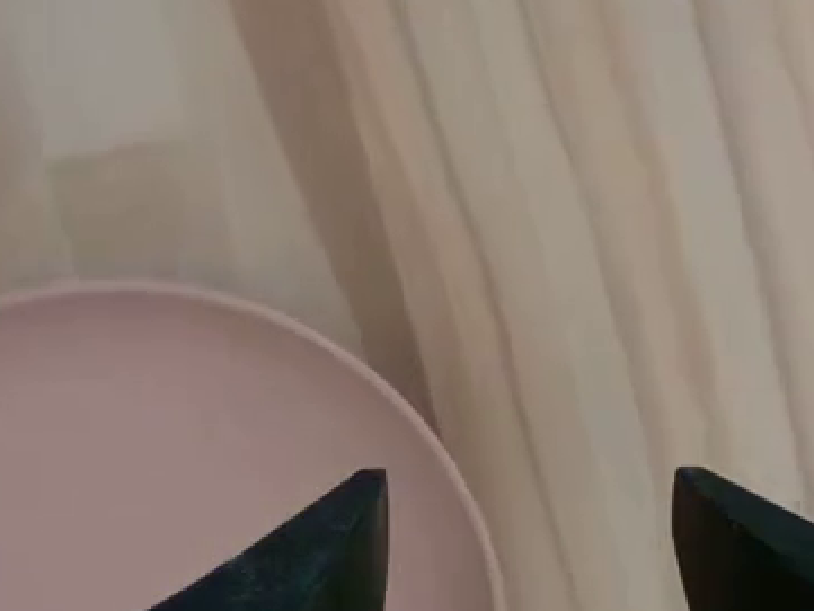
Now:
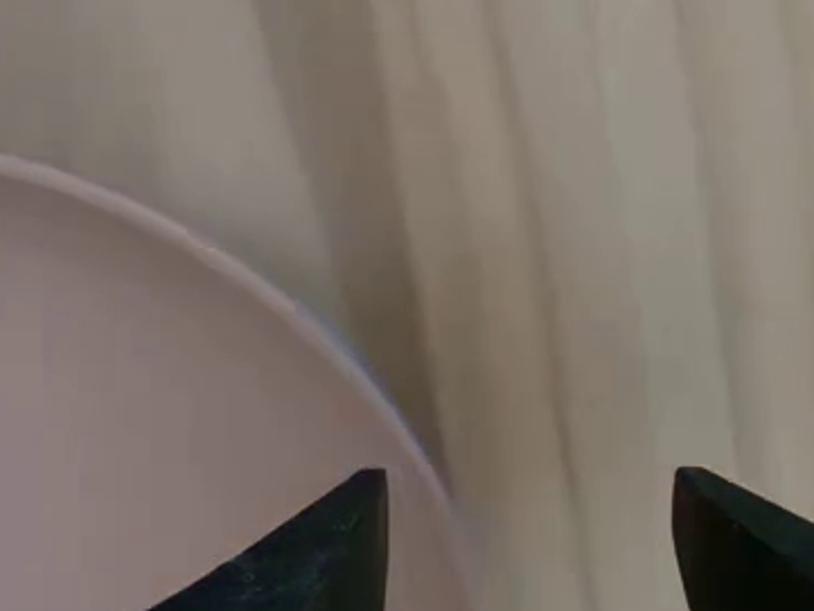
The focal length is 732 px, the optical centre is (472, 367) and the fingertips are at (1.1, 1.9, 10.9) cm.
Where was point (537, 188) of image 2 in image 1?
[489, 265]
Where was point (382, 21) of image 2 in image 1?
[372, 160]
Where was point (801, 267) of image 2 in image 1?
[671, 303]
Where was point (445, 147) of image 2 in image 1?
[423, 240]
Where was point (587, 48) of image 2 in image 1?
[511, 172]
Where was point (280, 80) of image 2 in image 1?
[308, 199]
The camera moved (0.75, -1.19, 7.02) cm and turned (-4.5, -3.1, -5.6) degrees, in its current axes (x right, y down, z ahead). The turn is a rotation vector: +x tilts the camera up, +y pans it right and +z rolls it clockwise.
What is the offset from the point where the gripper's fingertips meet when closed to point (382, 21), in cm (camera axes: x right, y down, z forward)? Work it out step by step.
Same point in image 1: (372, 160)
Lens distortion: small
Without the rotation = (372, 160) rotated by (4.5, 3.1, 5.6) degrees = (434, 91)
Parallax in y = 91 - 21 = 70 px
Pixels from centre = 91 - 367 = -276 px
Depth = (focal length · move down - pixels from centre · move ahead) / parallax = (732 · (-1.19) - (-276) · 7.02) / 70 = (-871.08 - (-1937.52)) / 70 = 1066.44 / 70 = 15.2 cm
Right of the camera = (x - centre x) · depth / focal length = (382 - 472) · 15.2 / 732 = -1.9 cm
Down from the camera = (y - centre y) · depth / focal length = (21 - 367) · 15.2 / 732 = -7.2 cm
Offset = (right, down, depth) - fingertips = (-1.9, -7.2, 15.2) - (1.1, 1.9, 10.9) = (-3.0, -9.1, 4.3) cm
Between the fingers? no
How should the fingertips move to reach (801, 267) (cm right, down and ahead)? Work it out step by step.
Same point in image 1: (671, 303)
Lens distortion: small
Without the rotation = (671, 303) rotated by (4.5, 3.1, 5.6) degrees = (725, 265)
Parallax in x = 725 - 801 = -76 px
Pixels from centre = 725 - 472 = 253 px
Depth = (focal length · move right - pixels from centre · move ahead) / parallax = (732 · 0.75 - 253 · 7.02) / (-76) = (549 - 1776.06) / (-76) = -1227.06 / (-76) = 16.1 cm
Right of the camera = (x - centre x) · depth / focal length = (801 - 472) · 16.1 / 732 = 7.2 cm
Down from the camera = (y - centre y) · depth / focal length = (267 - 367) · 16.1 / 732 = -2.2 cm
Offset = (right, down, depth) - fingertips = (7.2, -2.2, 16.1) - (1.1, 1.9, 10.9) = (6.1, -4.1, 5.2) cm
Between the fingers? no
